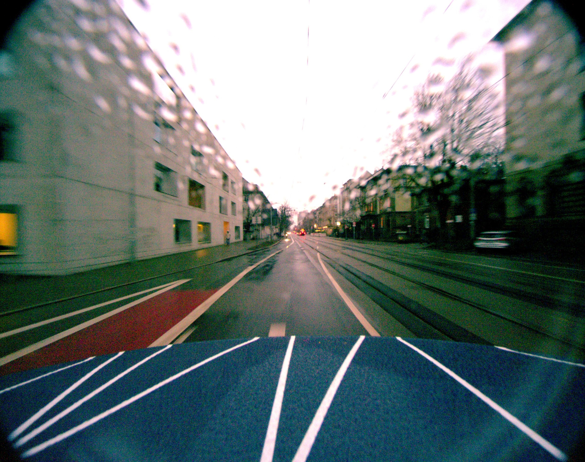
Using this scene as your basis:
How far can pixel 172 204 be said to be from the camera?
15.3 metres

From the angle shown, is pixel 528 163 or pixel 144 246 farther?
pixel 528 163

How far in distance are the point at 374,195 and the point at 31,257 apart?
47.7 m

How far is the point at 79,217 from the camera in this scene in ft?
28.2

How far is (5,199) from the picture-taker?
306 inches

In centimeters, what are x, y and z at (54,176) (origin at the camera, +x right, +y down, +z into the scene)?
(-910, -215, 780)

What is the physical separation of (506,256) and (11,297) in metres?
22.1

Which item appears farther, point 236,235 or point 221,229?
point 236,235

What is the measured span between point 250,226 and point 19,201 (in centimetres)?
3325

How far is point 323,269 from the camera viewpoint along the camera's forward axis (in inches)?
353

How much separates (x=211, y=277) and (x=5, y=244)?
11.0 meters

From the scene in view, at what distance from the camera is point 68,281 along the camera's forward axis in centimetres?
778

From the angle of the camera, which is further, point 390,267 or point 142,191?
point 142,191

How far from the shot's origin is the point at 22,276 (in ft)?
25.7

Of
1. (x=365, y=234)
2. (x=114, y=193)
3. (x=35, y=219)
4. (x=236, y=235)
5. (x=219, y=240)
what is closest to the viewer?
(x=35, y=219)

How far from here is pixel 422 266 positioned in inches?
362

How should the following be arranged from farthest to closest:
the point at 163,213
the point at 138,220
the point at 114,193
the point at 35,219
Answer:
the point at 163,213
the point at 138,220
the point at 114,193
the point at 35,219

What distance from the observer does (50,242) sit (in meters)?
7.82

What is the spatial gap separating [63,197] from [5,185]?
2056 millimetres

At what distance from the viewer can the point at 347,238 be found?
4751 centimetres

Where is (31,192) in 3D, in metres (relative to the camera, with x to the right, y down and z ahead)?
(-9.97, -1.55, 7.81)

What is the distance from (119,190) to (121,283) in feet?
18.4

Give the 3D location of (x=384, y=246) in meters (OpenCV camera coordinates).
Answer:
(9.42, 1.41, 21.38)
